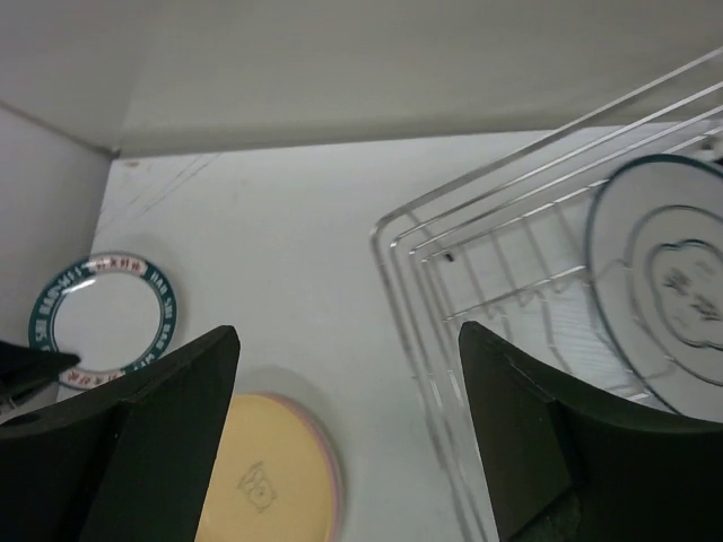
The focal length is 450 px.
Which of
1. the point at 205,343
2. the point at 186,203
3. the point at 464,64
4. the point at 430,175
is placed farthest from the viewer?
the point at 186,203

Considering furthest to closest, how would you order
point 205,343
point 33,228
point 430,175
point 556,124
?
point 33,228 > point 430,175 > point 556,124 > point 205,343

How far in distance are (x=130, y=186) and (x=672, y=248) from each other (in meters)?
0.722

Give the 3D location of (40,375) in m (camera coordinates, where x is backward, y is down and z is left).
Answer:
(-0.519, 0.119, 0.380)

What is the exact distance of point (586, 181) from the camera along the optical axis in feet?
1.319

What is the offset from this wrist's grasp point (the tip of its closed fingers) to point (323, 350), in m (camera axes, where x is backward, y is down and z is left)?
(-0.343, 0.065, 0.039)

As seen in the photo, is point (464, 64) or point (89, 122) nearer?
point (464, 64)

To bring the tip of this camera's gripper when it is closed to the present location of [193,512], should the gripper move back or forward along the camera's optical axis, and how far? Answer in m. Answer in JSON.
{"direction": "back", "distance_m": 0.038}

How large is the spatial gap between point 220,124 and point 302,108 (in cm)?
13.9

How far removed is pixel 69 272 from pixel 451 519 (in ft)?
2.110

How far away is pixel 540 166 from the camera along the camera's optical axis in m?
0.424

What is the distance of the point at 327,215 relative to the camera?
20.68 inches

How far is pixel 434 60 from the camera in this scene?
37.9 cm

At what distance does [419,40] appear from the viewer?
1.172ft

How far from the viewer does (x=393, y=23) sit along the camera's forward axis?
1.129ft

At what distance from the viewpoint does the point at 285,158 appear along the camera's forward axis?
22.54 inches

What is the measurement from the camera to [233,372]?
5.57 inches

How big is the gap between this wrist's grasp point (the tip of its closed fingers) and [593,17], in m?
0.296

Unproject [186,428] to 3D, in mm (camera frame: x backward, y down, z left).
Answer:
(-106, 37, 42)

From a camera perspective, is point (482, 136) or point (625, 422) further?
point (482, 136)

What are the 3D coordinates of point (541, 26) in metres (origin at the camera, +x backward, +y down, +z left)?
(-0.319, -0.179, -0.129)

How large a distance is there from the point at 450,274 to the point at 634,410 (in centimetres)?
37.2

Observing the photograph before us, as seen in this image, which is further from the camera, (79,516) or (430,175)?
(430,175)

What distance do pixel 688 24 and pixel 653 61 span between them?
39 millimetres

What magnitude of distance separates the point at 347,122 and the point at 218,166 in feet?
0.712

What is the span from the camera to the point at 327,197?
1.740 ft

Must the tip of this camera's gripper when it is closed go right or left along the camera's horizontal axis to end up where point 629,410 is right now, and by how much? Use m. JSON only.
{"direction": "right", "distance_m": 0.050}
